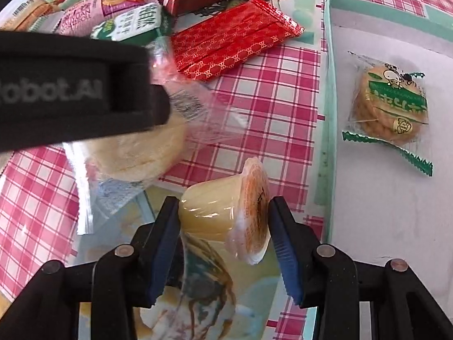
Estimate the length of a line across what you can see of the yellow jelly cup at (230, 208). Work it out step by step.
Physical size ~ 4.0 cm
Opposite edges: (179, 206), (267, 211)
Size in pixels = sqrt((267 - 179)**2 + (211 - 206)**2) = 88 px
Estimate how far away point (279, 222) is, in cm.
9.6
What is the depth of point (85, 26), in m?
0.183
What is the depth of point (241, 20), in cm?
18.6
